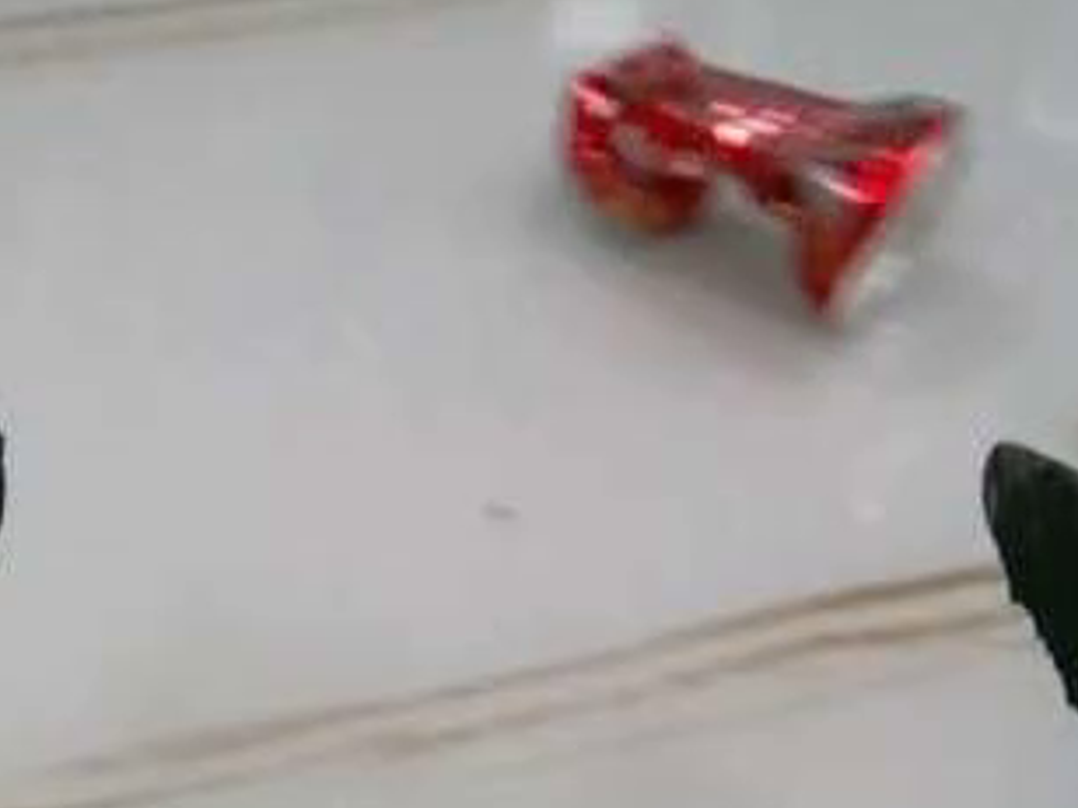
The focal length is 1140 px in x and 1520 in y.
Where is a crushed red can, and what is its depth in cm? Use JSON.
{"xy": [656, 124], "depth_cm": 36.3}
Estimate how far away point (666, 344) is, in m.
0.356
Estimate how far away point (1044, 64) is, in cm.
40.8
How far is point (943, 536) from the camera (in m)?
0.292
